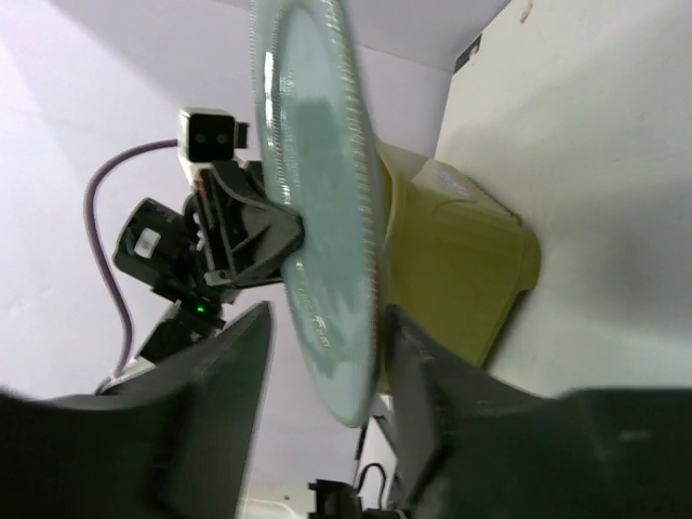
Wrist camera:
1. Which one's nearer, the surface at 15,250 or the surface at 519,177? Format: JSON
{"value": "surface at 519,177"}
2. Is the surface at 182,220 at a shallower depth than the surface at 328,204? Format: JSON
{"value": false}
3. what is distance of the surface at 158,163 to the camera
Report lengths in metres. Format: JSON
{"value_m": 0.807}
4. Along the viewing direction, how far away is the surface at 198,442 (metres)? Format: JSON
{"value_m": 0.076}
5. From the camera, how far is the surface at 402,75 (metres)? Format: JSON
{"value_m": 0.872}
